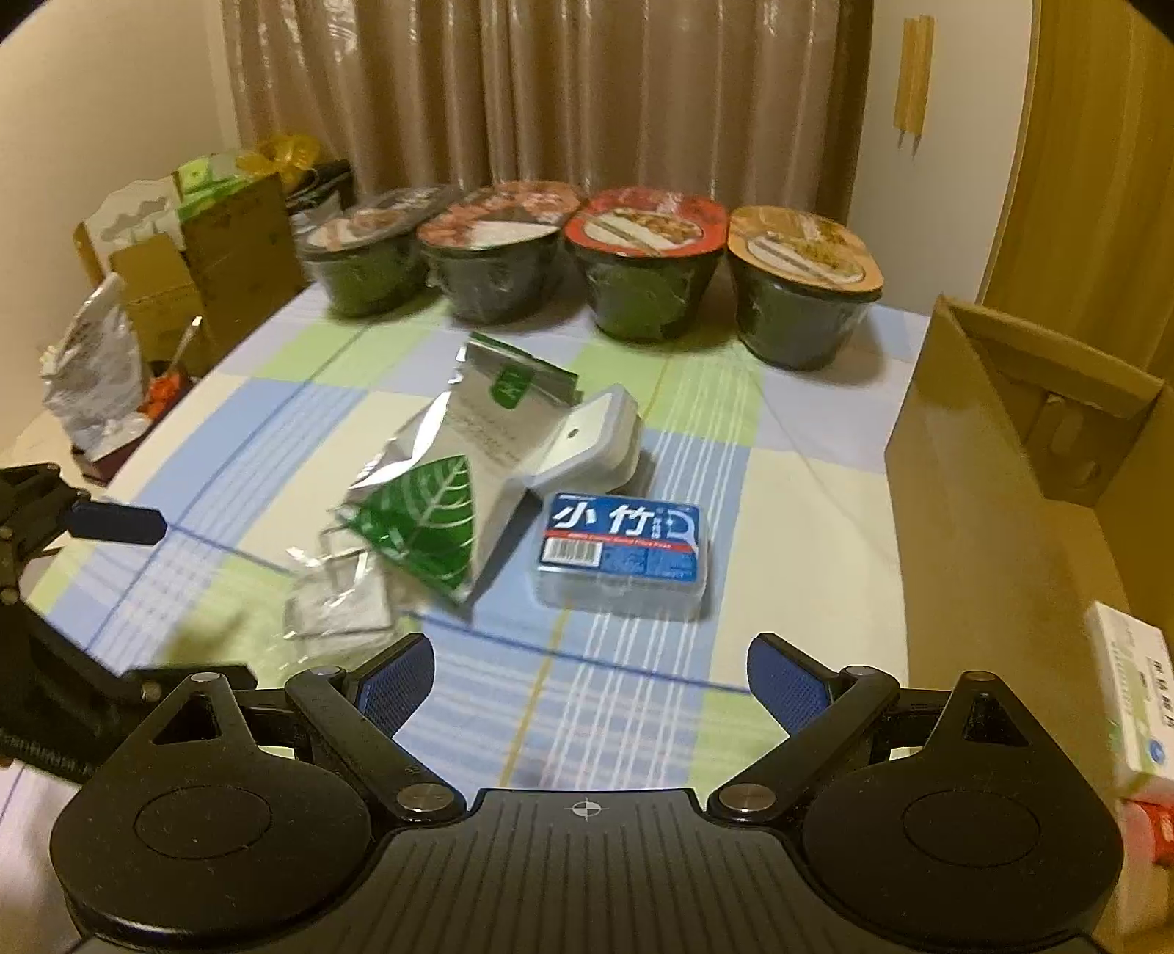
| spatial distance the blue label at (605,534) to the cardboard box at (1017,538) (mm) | 185 |
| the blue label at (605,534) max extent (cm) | 8 |
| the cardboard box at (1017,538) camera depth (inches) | 6 |
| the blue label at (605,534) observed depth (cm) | 27 |
